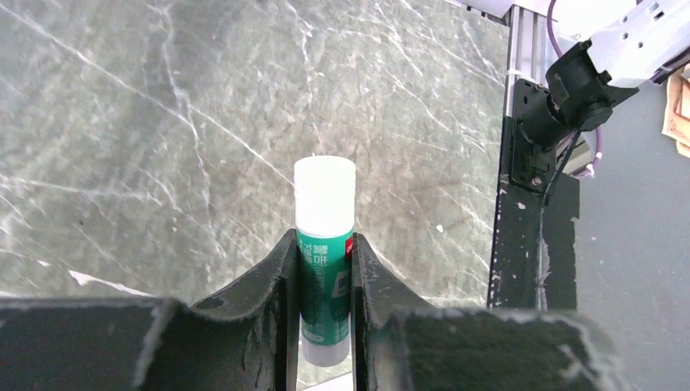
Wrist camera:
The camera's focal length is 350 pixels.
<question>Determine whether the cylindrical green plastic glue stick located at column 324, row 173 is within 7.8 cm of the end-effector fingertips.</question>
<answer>yes</answer>
